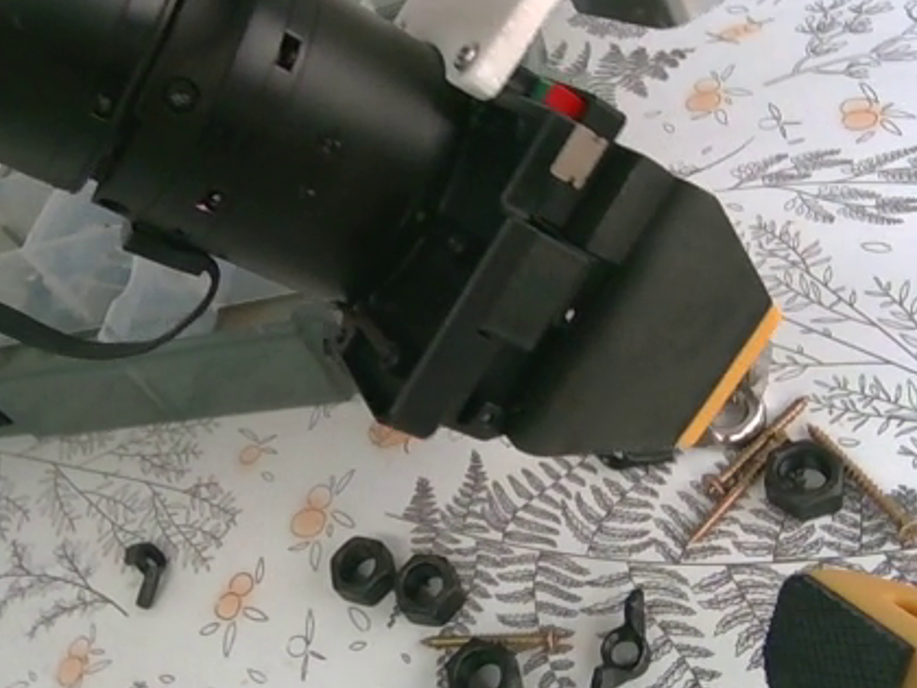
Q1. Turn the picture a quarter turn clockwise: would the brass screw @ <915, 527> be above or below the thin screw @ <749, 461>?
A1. Below

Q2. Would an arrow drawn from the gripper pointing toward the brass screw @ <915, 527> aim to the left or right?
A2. Right

